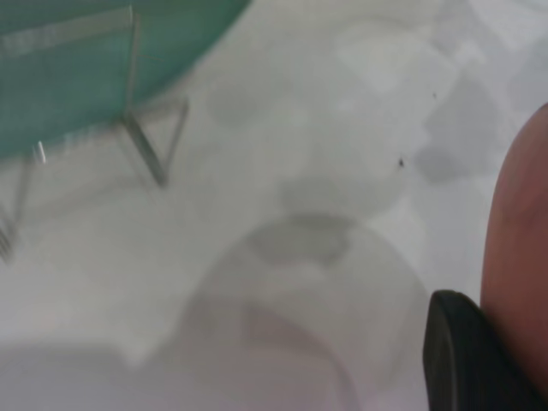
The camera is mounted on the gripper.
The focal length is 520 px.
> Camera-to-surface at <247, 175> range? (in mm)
Approximately 318 millimetres.
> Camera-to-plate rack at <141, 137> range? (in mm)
Approximately 297 millimetres.
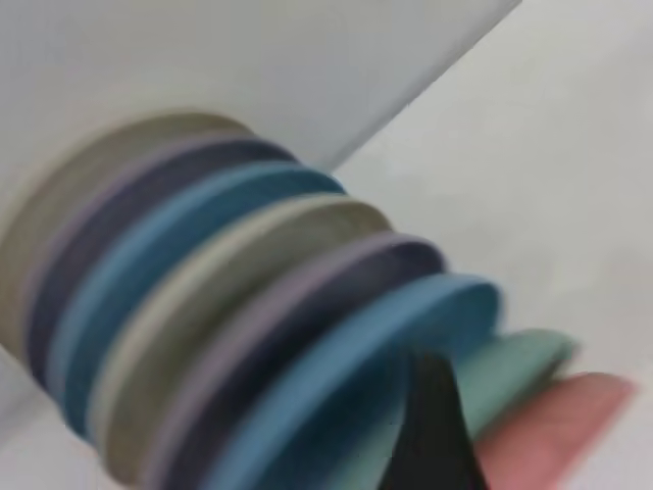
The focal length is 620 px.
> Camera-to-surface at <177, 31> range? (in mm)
Approximately 321 millimetres.
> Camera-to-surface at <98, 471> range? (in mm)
Approximately 437 millimetres.
